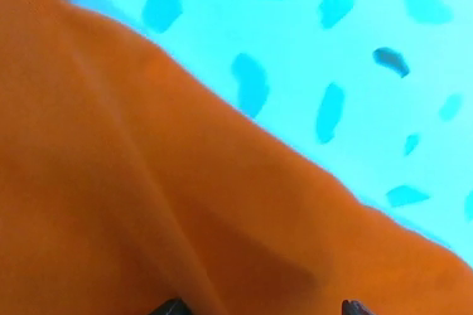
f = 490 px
the orange t-shirt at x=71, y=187 horizontal side vs hand = left
fingertip plane to the orange t-shirt (inches) = 0.7
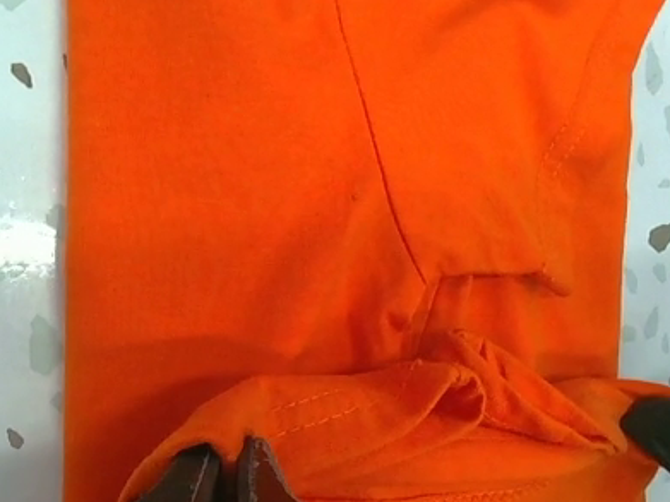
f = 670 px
the orange t-shirt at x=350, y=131 horizontal side vs hand = right
fingertip plane to the orange t-shirt (inches) = 3.7
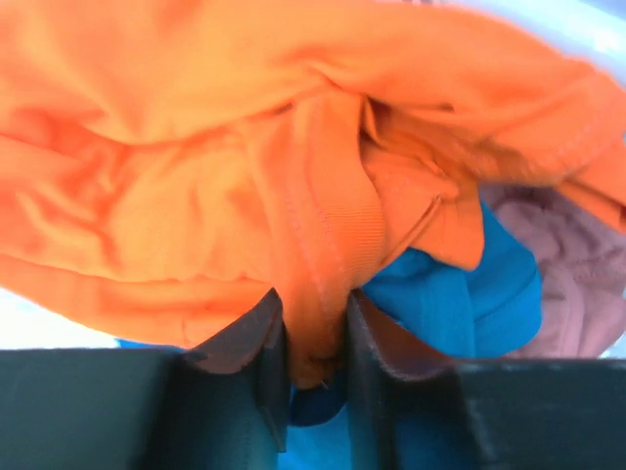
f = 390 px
the orange t-shirt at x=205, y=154 horizontal side vs hand = left
fingertip plane to the orange t-shirt (inches) = 2.7
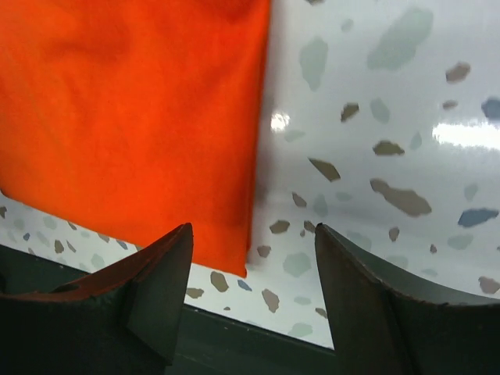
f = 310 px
the orange t-shirt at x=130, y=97 horizontal side vs hand = left
fingertip plane to the orange t-shirt (inches) = 2.6
